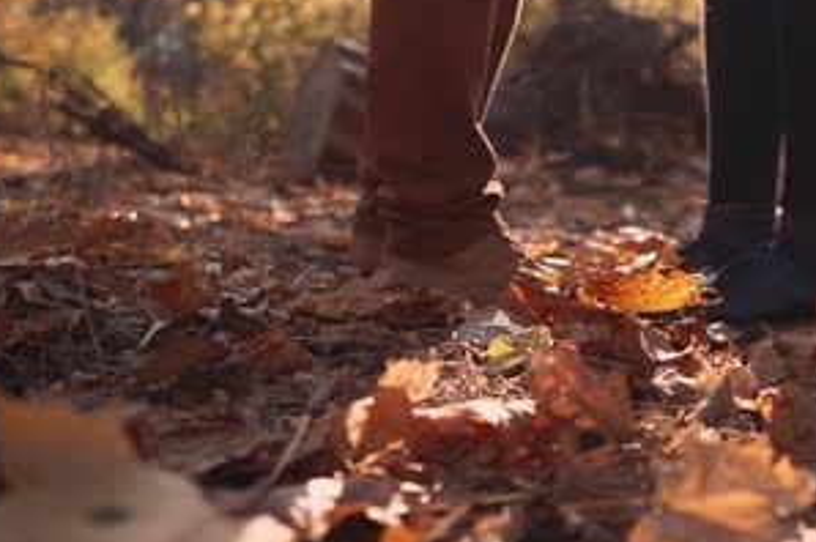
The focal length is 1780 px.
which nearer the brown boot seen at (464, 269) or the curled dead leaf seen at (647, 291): the curled dead leaf
